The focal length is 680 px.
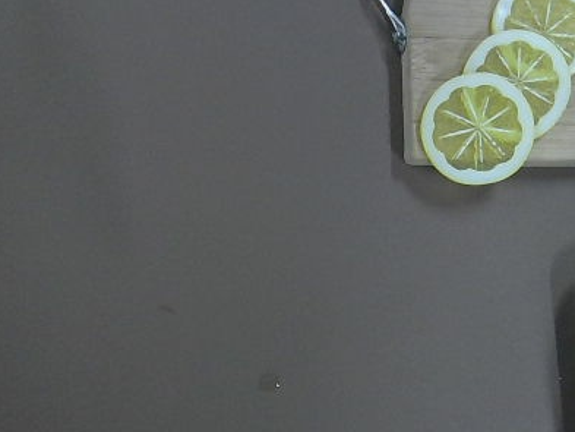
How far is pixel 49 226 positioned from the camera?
1.147ft

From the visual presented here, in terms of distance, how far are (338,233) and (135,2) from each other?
0.16 metres

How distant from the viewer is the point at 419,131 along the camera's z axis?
349 mm

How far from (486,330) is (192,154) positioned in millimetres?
182

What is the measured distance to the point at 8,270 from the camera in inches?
13.63

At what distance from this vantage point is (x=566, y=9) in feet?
1.17

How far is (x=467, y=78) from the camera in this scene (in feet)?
1.13

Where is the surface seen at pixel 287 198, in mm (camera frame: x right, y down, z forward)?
(0, -9, 359)

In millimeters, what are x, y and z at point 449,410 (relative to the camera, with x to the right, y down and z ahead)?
(87, 104, 355)

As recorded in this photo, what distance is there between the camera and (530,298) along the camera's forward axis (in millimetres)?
364

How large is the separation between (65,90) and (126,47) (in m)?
0.04

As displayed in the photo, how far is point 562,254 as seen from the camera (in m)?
0.37

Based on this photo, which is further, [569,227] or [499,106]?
[569,227]

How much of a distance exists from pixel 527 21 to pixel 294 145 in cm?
13.9

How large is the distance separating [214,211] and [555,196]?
0.615ft

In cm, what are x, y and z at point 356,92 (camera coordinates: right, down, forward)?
(3.7, -6.6, 36.6)

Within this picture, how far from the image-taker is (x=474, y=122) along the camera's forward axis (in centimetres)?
34.5

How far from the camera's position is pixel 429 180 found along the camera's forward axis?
1.199ft

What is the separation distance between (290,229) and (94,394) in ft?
0.42
